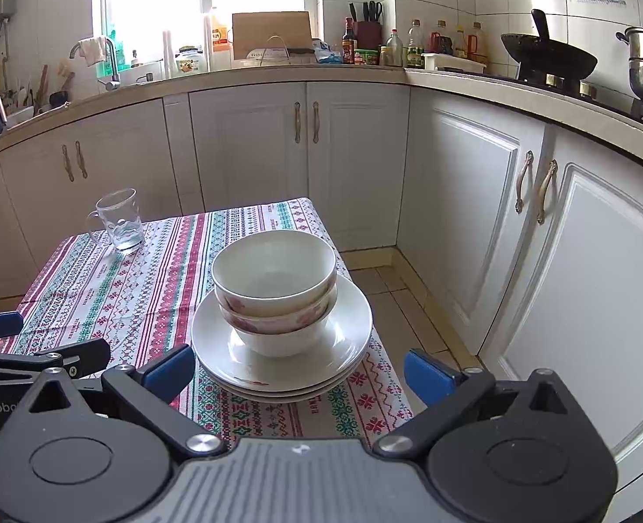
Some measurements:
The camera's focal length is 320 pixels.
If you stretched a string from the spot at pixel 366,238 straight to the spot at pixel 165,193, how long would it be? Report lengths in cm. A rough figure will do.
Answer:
~81 cm
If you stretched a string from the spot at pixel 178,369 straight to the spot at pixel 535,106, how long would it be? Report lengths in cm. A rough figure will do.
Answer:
~70 cm
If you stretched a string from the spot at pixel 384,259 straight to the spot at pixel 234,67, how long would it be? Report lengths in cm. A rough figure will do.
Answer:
~108 cm
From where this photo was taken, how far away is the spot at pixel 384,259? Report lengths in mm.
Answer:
Roughly 1413 mm.
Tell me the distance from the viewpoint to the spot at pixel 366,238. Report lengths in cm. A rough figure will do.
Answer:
The camera is 134 cm from the spot at pixel 366,238.
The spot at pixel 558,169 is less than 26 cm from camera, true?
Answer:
No.
